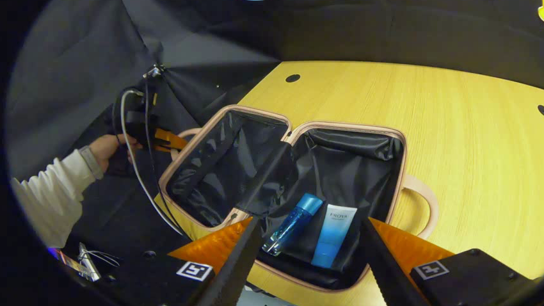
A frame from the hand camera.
[request] Tell me how much more distant the suitcase at (285, 180) is than the blue-and-white tube at (331, 226).
Options: 0.08 metres | 0.06 metres
[reply] 0.08 metres
[request] What is the depth value of the blue bottle at (292, 223)?
Options: 0.30 metres | 0.21 metres | 0.42 metres | 0.15 metres
[reply] 0.30 metres
[request] How long would a straight line from the spot at (368, 233) to the suitcase at (285, 180) be?
Options: 0.25 metres | 0.13 metres
[reply] 0.25 metres
[request] From this vantage point, how far off is the spot at (197, 15)?
Options: 0.35 metres | 0.61 metres | 1.04 metres
[reply] 0.61 metres
[request] Which of the spot at (152, 67) and the spot at (375, 52) is the camera farther from?
Options: the spot at (375, 52) | the spot at (152, 67)
[reply] the spot at (152, 67)
[request] Which one is closer up, the spot at (472, 66) or the spot at (438, 224)?
Options: the spot at (472, 66) | the spot at (438, 224)
[reply] the spot at (438, 224)
